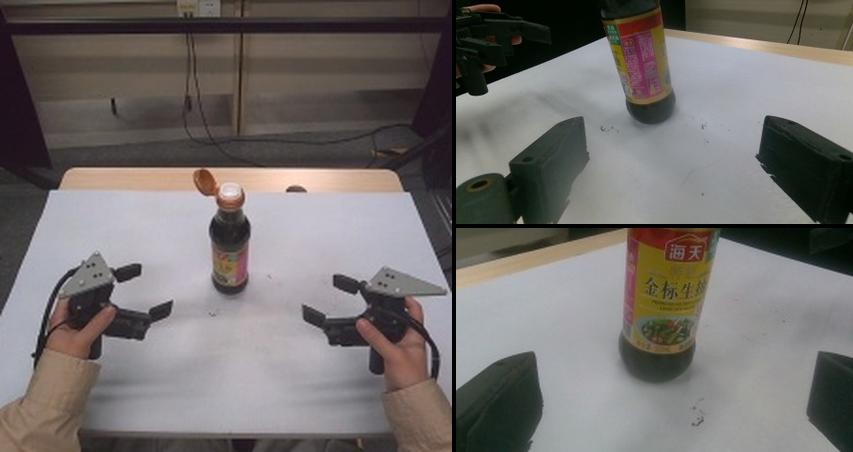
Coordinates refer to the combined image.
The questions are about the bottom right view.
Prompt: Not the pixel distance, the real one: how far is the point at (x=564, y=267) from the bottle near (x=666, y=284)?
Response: 0.269 m

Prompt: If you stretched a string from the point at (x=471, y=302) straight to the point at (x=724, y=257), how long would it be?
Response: 0.388 m

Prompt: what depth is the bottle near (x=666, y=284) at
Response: 0.192 m

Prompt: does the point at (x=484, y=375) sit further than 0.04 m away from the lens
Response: yes

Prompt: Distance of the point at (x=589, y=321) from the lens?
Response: 0.315 m

